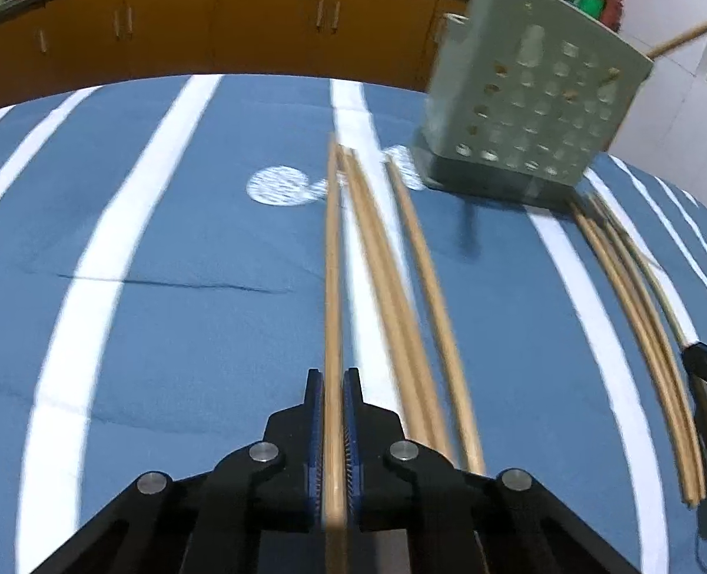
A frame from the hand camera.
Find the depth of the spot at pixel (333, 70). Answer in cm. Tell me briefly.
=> Maybe 122.4 cm.
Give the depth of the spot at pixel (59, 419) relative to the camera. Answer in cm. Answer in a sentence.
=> The depth is 9.8 cm.
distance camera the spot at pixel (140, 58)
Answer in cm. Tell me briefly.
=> Somewhere near 101.7 cm.
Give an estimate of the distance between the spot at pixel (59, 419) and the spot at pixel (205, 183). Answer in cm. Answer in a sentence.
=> It's about 14.7 cm.
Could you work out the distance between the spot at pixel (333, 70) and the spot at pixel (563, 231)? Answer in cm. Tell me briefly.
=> approx 128.6 cm
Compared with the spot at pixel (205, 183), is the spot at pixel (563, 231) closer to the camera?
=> no
